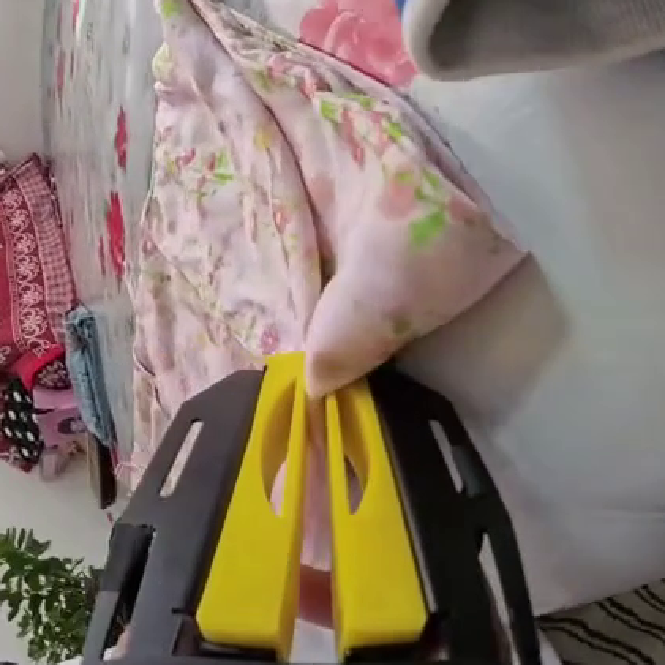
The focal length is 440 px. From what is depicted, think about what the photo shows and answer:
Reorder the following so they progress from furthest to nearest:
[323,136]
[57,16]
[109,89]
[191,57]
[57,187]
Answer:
[57,187], [57,16], [109,89], [191,57], [323,136]

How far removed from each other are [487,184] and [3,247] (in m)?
1.890

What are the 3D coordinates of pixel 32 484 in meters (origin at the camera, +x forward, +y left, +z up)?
(1.439, 1.191, -0.594)

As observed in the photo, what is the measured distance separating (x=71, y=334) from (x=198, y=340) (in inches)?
34.09

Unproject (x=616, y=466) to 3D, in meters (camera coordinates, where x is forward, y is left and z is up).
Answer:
(0.099, -0.075, -0.033)

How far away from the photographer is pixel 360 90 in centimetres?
14.3

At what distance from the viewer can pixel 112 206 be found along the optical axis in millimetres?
609

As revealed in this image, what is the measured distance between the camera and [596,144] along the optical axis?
0.299ft

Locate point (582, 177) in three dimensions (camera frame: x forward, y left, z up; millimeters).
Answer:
(96, -61, 38)

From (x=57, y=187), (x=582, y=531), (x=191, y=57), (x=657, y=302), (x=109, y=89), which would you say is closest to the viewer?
(x=657, y=302)

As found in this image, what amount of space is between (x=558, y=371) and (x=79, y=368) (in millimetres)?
1146

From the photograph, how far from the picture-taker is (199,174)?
0.268m

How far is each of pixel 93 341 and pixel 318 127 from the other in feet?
3.412

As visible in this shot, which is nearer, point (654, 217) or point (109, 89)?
point (654, 217)

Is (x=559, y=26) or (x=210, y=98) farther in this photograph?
(x=210, y=98)

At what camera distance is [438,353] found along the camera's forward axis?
0.141m

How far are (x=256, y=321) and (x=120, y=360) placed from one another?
0.617m

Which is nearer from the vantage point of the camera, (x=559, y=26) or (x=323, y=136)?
(x=559, y=26)

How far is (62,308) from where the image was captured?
1.343 metres

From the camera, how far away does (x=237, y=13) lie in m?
0.210

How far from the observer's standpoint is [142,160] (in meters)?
0.436

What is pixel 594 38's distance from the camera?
0.071 meters

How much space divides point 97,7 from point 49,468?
1.521 meters
